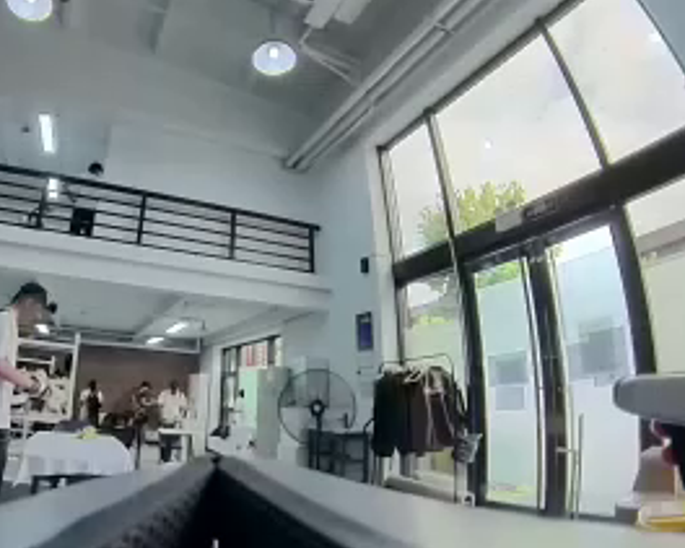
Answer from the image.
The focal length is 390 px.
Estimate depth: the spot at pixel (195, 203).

5.07 metres.

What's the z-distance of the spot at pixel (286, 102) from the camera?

6.39 metres.

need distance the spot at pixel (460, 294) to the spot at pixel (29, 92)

6.23 metres.

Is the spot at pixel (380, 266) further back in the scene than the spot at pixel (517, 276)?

Yes.

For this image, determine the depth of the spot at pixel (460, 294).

4.32 metres.

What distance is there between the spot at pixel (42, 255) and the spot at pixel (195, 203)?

2.19 metres.

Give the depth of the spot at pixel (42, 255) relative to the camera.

3.57 metres.

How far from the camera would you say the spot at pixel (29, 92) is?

4.03 metres.

